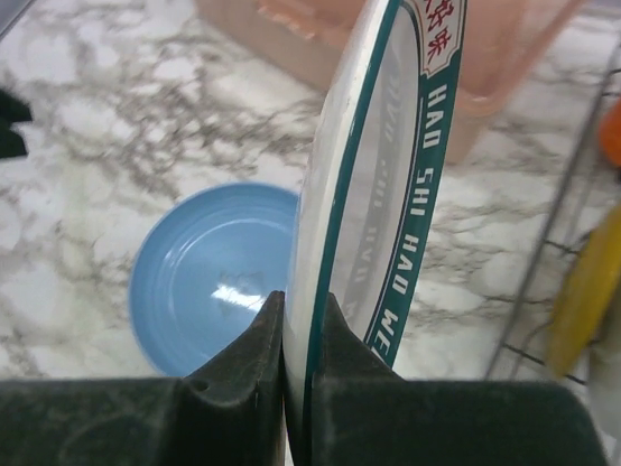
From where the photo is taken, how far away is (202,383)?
0.073 m

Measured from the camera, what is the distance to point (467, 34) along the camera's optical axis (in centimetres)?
31.8

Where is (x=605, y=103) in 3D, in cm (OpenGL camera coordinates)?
(32.7, 14.4, -47.7)

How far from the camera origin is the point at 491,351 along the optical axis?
1.266ft

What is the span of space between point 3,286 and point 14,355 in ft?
0.256

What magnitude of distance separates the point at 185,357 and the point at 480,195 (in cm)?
32.7

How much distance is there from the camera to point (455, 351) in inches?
15.34

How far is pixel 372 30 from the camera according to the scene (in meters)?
0.087

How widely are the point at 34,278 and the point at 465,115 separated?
45.5 centimetres

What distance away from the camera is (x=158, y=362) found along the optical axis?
0.370 metres

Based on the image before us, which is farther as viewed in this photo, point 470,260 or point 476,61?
point 470,260

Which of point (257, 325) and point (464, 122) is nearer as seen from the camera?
point (257, 325)

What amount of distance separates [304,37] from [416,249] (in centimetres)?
30.9

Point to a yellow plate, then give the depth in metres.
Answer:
(593, 281), 0.274 metres

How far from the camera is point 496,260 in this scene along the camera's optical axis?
419mm

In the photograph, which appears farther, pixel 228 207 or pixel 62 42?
pixel 62 42

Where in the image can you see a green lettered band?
(422, 177)

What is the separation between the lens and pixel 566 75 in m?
0.497

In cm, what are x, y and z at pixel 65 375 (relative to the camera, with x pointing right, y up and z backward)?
(-23.3, -13.6, -41.9)
